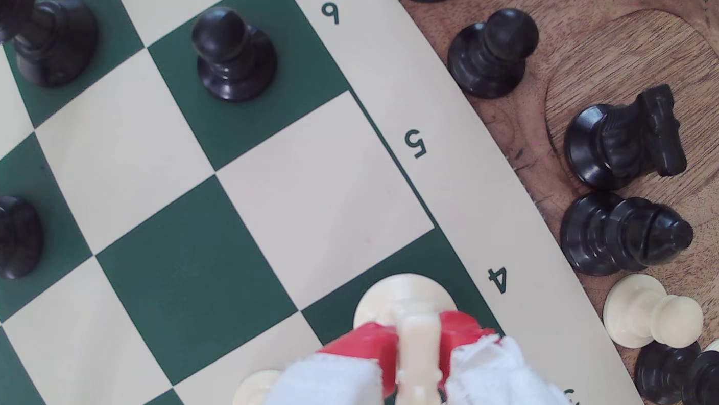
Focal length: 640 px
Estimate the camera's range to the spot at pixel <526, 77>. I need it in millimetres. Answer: ~146mm.
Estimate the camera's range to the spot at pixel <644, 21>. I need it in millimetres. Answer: ~148mm.
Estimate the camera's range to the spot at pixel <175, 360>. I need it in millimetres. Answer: ~139mm.
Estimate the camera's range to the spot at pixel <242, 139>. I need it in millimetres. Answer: ~142mm.
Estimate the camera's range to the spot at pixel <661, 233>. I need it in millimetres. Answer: ~106mm.
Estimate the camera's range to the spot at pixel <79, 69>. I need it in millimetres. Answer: ~139mm.
